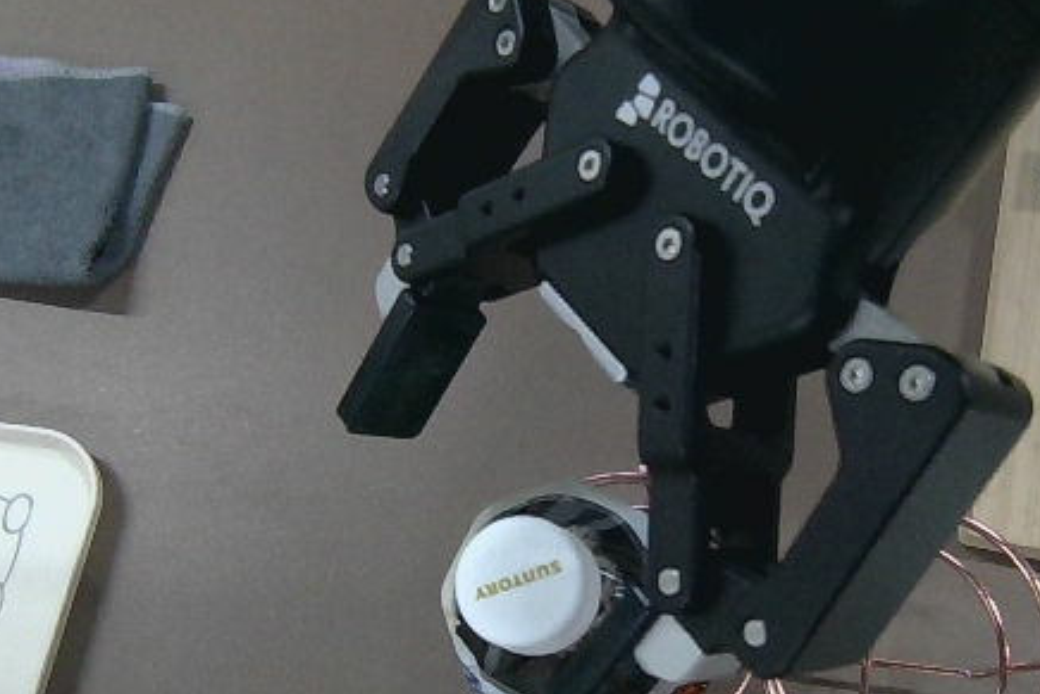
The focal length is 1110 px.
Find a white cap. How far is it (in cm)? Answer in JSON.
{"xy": [525, 575], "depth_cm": 25.4}
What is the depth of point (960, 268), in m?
0.52
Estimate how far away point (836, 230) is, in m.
0.18
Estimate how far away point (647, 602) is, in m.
0.20
